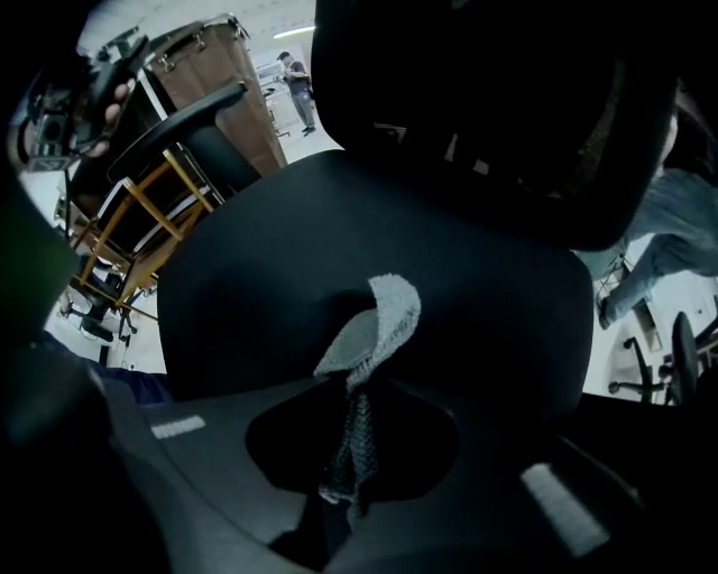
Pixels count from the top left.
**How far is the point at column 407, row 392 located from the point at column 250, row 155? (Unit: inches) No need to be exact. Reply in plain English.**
That's roughly 36 inches.

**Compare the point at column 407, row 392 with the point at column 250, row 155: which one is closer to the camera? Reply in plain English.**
The point at column 407, row 392 is nearer the lens.

